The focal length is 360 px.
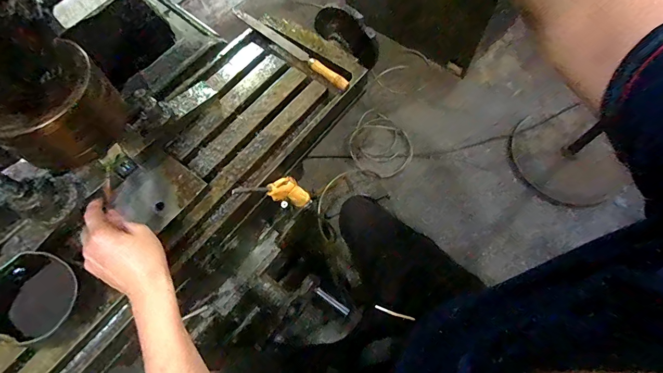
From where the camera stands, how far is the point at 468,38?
1.563 metres

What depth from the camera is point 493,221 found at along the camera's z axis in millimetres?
1456

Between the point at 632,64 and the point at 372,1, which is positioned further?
the point at 372,1

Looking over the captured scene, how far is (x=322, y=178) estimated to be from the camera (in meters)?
1.507

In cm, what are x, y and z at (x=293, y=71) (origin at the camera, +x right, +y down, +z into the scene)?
(-6.6, -19.8, 61.4)

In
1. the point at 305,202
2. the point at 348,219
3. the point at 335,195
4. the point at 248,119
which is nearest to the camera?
the point at 248,119

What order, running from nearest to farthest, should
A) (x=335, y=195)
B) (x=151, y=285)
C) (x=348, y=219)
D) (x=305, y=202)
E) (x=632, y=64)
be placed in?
(x=632, y=64)
(x=151, y=285)
(x=305, y=202)
(x=348, y=219)
(x=335, y=195)

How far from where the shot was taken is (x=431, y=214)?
4.785 feet

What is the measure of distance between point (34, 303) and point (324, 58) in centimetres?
56.5

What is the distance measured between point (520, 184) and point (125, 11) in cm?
147.3

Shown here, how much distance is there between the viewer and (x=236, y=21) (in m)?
1.940

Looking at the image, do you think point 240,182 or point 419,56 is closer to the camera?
point 240,182

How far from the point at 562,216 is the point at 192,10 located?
6.387 ft

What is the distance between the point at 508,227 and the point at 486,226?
3.52 inches

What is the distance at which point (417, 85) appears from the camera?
1751 mm

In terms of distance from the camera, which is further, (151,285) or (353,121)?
(353,121)

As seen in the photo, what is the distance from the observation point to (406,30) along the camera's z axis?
5.869ft

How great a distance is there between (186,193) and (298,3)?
1.988m

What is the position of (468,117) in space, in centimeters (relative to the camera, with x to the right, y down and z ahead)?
(67.8, -34.1, 175.6)

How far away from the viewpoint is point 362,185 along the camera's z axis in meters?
1.335

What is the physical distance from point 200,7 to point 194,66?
1.443 m

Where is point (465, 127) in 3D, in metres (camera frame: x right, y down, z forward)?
(0.666, -0.291, 1.766)

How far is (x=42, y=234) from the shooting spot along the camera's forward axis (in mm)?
469
